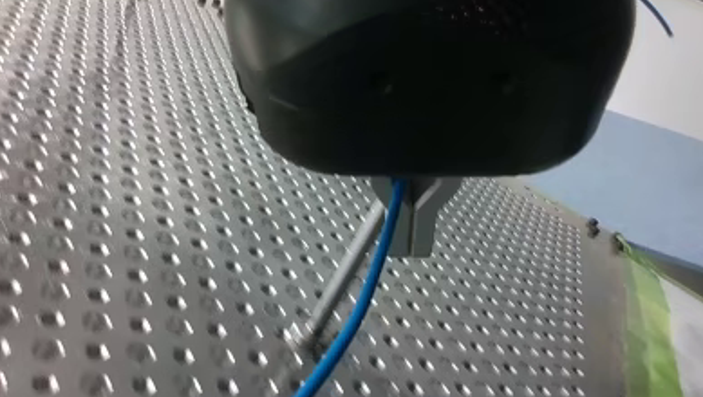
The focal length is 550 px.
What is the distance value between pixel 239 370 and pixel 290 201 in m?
0.146

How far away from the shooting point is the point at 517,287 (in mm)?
374

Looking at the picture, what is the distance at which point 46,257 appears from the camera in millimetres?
211

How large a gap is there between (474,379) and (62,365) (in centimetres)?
17.6

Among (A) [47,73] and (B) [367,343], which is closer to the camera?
(B) [367,343]

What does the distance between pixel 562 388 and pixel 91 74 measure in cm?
34.6

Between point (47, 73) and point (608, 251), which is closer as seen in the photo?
point (47, 73)

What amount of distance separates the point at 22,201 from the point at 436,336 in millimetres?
198

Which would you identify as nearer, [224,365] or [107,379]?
[107,379]

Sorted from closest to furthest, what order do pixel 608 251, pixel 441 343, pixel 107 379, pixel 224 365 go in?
pixel 107 379, pixel 224 365, pixel 441 343, pixel 608 251

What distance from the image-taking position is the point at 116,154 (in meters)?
0.297

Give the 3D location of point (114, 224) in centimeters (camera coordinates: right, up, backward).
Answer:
(-10.4, -1.2, -24.5)

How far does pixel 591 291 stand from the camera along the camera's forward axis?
43.0 cm

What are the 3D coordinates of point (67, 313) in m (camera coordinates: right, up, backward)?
(-0.098, -0.040, -0.193)

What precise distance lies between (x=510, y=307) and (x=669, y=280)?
325 millimetres

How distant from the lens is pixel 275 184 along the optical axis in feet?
1.136

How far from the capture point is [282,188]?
0.346 m

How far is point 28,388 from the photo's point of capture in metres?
0.163

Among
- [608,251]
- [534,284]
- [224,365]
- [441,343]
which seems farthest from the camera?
[608,251]

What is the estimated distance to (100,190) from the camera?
0.263 meters

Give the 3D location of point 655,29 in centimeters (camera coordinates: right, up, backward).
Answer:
(63.2, 35.2, -114.1)

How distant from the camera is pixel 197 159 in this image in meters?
0.332

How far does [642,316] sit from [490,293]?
0.559 feet
